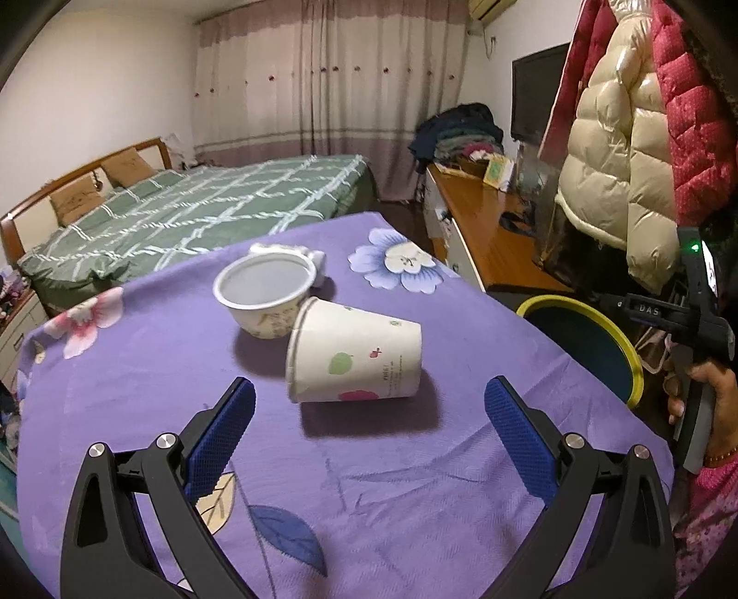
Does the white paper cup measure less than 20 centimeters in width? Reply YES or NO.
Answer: YES.
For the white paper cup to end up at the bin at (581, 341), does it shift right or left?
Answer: Right.
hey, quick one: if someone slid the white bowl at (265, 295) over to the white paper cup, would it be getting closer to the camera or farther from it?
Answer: Closer.
